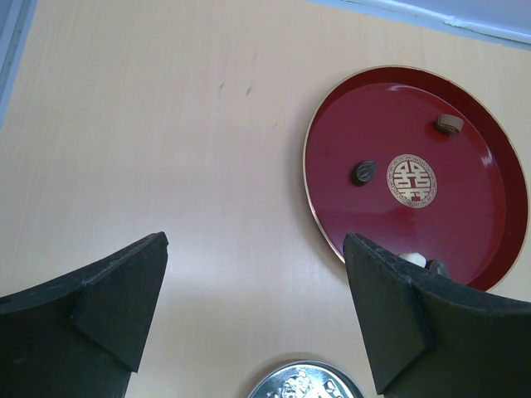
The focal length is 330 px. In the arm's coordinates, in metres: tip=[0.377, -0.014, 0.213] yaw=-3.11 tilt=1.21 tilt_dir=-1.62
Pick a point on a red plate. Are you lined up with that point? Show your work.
Red plate: pixel (445, 198)
Where the gripper would land if lowered straight down: (225, 277)
Error right in the image ~ 0.272 m
Error up in the image ~ 0.098 m
Image right, in the arm's axes = (cos(yaw), sin(yaw)) = (cos(-3.11), sin(-3.11)) = (-1.000, -0.032)
Image up, in the arm's axes = (-sin(yaw), cos(yaw)) = (0.032, -1.000)
Move = error right * image right + error up * image up = 0.272 * (-1.000, -0.032) + 0.098 * (0.032, -1.000) = (-0.269, -0.107) m
New position = tip + move = (0.377, -0.014) + (-0.269, -0.107) = (0.108, -0.121) m
Distance to move = sqrt((-0.269)**2 + (-0.107)**2) = 0.289 m
Lined up (within 0.02 m)? 0.289 >= 0.02, so no
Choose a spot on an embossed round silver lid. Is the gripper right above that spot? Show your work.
Embossed round silver lid: pixel (307, 379)
Where the gripper would land if lowered straight down: (225, 277)
Error right in the image ~ 0.084 m
Error up in the image ~ -0.100 m
Image right, in the arm's axes = (cos(yaw), sin(yaw)) = (cos(-3.11), sin(-3.11)) = (-1.000, -0.032)
Image up, in the arm's axes = (-sin(yaw), cos(yaw)) = (0.032, -1.000)
Move = error right * image right + error up * image up = 0.084 * (-1.000, -0.032) + (-0.100) * (0.032, -1.000) = (-0.087, 0.097) m
New position = tip + move = (0.377, -0.014) + (-0.087, 0.097) = (0.290, 0.083) m
Distance to move = sqrt((-0.087)**2 + 0.097**2) = 0.130 m
Lined up (within 0.02 m)? 0.130 >= 0.02, so no
